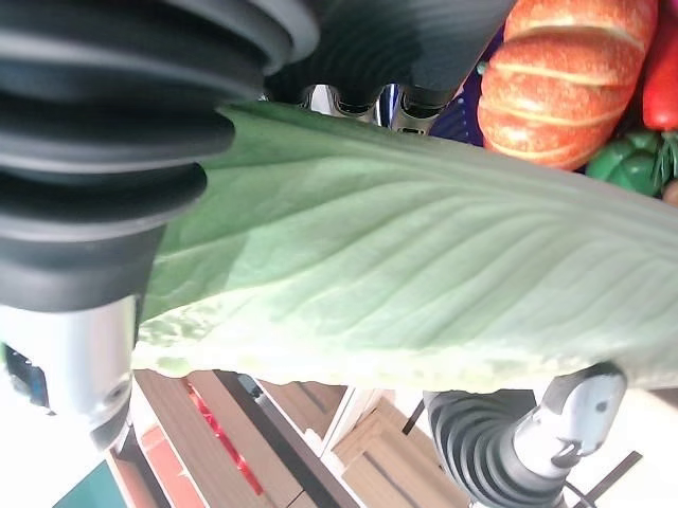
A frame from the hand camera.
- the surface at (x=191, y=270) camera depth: 81 mm
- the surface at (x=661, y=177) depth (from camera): 341 mm
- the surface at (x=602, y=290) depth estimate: 91 mm
